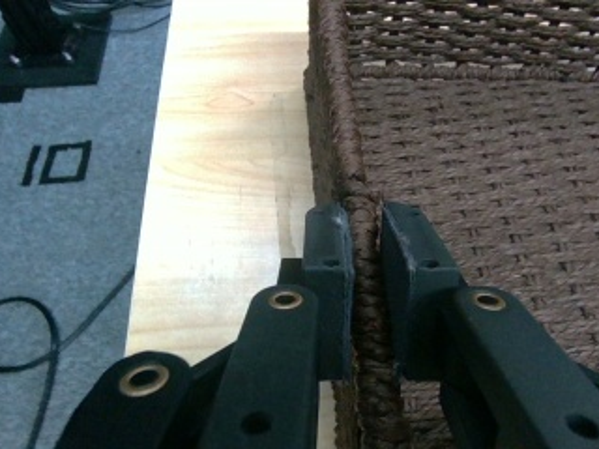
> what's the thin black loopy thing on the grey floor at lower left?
a cable
> checking depth order, the surface at [292, 212] or the surface at [276, 75] nearer the camera?
The surface at [292, 212]
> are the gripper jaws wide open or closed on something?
closed on something
> What is the true 3D distance from the woven basket seen at [534, 188] to the surface at [292, 212]?
5.5 in
> Find the distance between the woven basket seen at [534, 188] and the camera.
8.9 in
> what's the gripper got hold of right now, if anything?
It's gripping the rim of a brown woven basket.
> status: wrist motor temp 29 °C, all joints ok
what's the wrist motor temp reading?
The wrist motor temp is 29 °C.
